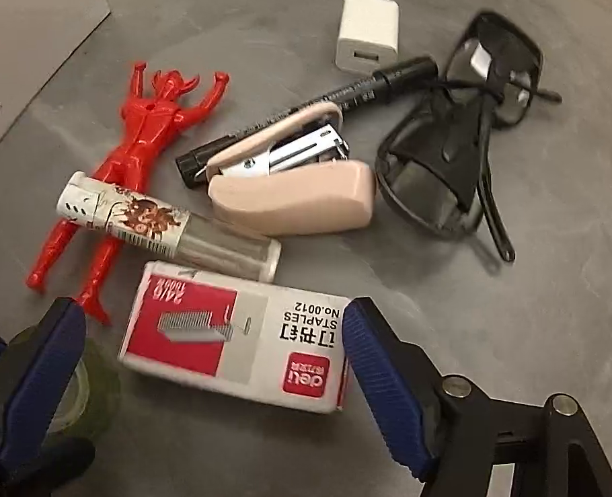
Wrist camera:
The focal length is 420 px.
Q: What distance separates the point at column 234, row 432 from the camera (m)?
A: 0.128
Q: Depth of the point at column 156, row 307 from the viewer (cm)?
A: 12.3
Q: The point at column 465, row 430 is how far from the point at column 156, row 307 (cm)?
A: 9.5
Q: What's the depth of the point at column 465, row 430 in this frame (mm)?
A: 69
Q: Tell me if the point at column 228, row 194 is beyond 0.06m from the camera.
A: yes
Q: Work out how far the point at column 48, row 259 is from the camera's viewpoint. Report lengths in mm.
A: 130
